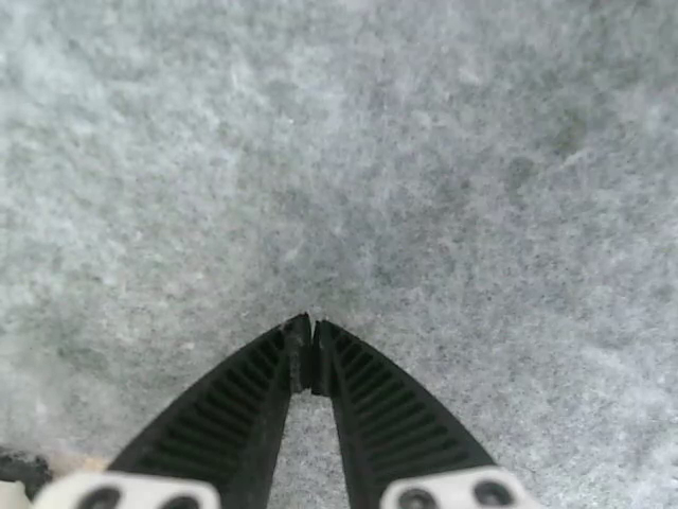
The picture puts point 355,173 at a depth of 11.4 centimeters.
Along the camera's viewing axis, point 67,410 is 13.1 centimeters out.
Comparing point 42,255 with point 657,353, the object at greater depth is point 657,353.
The scene depth at point 645,164 is 11.8 centimeters.
Point 601,118 sits 11.4 centimeters from the camera.
The scene depth at point 144,204 is 11.3 centimeters.
